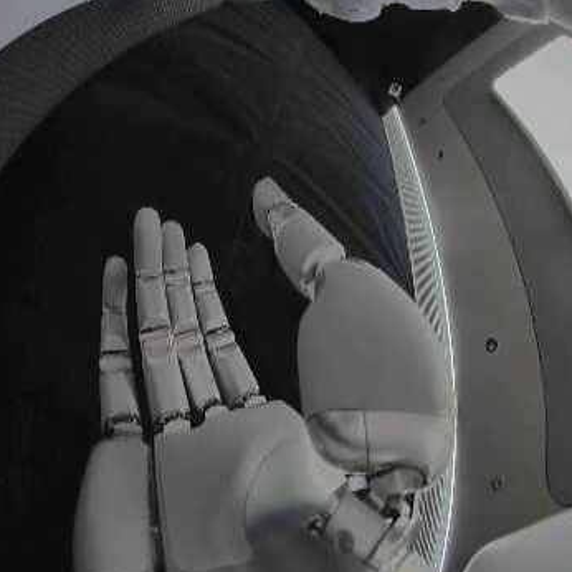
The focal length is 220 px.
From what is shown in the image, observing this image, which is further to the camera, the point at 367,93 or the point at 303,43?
the point at 367,93

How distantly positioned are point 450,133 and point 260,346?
2059 mm

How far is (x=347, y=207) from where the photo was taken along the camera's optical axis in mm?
1098

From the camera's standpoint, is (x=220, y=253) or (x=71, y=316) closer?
(x=71, y=316)

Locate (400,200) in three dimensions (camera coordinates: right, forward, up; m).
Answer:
(1.022, 1.770, 0.588)

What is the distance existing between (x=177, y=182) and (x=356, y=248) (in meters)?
0.84

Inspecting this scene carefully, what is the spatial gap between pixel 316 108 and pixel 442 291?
4.018ft

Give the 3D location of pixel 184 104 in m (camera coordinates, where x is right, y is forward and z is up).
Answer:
(-0.319, 0.570, 0.466)

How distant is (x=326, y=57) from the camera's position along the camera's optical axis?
152.9 cm

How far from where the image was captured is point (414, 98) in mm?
1845

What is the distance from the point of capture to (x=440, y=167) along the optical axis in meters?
1.49

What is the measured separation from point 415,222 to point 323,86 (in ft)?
3.57

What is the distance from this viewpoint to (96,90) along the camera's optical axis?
372 mm

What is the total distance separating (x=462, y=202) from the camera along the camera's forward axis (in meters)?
1.29

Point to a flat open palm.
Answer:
(181, 377)

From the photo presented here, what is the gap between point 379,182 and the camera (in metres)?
1.51

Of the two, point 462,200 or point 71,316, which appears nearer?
point 71,316

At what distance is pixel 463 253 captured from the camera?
4.027ft
